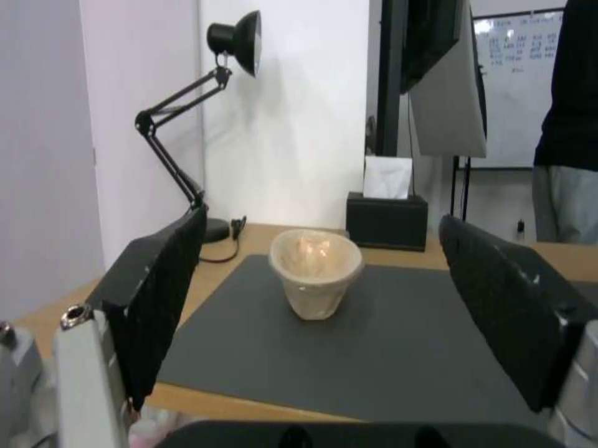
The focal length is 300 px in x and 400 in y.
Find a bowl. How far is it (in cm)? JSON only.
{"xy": [316, 263], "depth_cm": 56.7}
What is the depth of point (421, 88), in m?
1.918
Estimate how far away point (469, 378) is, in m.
0.357
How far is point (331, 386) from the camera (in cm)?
35.5
